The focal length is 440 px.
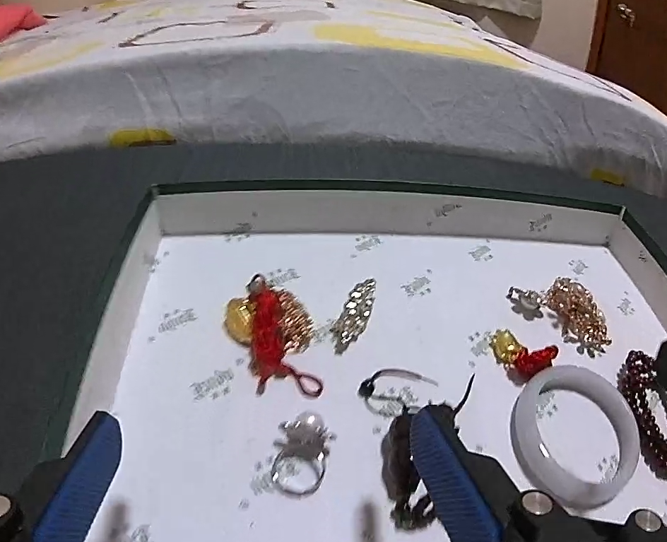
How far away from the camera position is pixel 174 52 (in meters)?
0.40

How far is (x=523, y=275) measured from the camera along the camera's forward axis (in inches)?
9.70

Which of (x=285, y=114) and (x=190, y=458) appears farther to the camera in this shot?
(x=285, y=114)

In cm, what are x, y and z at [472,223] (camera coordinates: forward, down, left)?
(26.4, -3.0, -8.8)

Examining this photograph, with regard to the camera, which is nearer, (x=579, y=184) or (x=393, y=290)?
(x=393, y=290)

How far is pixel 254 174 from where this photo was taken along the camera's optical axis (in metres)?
0.35

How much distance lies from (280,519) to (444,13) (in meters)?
1.55

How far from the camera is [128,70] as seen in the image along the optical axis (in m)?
0.40

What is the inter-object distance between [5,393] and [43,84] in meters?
0.41

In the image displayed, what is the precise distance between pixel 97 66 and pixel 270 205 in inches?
13.01

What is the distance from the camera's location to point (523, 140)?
0.45m

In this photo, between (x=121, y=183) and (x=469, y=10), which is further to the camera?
(x=469, y=10)

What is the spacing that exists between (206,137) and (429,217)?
271 mm

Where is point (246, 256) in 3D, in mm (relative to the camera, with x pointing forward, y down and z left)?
(234, -8, 48)

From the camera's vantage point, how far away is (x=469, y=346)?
19.9cm

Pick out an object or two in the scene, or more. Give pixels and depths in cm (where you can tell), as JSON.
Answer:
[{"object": "silver ring", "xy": [301, 454]}, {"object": "red tassel", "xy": [269, 323], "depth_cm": 18.0}, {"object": "white bangle", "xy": [576, 436]}, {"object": "shallow white tray", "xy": [389, 234], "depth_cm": 26.2}, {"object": "dark red bead string", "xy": [665, 422]}, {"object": "silver brooch", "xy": [354, 312], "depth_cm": 20.4}]

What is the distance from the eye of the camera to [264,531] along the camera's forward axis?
4.92 inches

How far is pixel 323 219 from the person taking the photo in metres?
0.25
